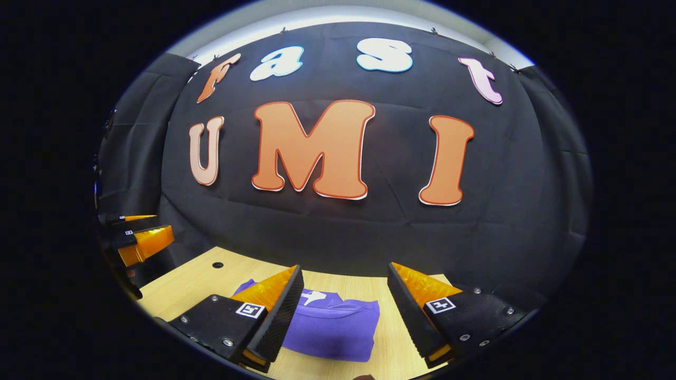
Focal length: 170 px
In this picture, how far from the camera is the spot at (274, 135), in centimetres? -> Looks like 44.6 centimetres.
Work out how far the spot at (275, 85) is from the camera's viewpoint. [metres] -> 0.411 metres from the camera.
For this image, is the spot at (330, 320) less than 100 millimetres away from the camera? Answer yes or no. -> no
